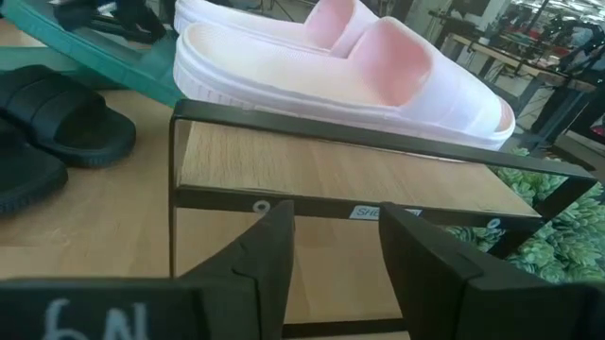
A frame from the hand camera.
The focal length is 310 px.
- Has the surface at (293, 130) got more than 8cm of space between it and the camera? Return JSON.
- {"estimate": true}
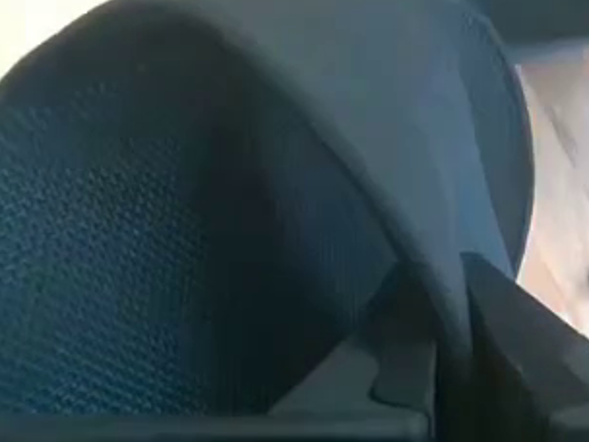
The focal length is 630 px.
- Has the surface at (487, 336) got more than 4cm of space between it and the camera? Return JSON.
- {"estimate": true}
